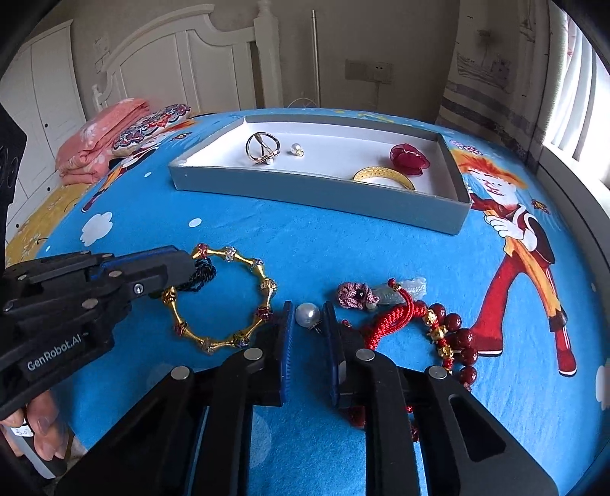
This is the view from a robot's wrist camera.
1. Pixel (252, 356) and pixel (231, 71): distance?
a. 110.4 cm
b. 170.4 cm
a
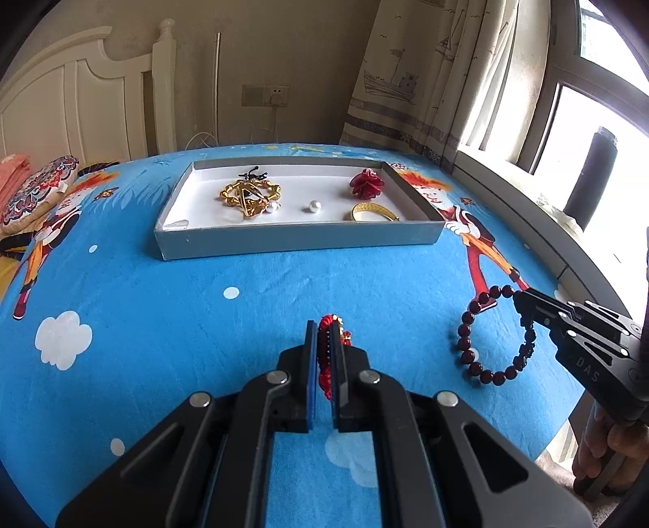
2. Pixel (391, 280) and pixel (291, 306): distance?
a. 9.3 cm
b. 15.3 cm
a
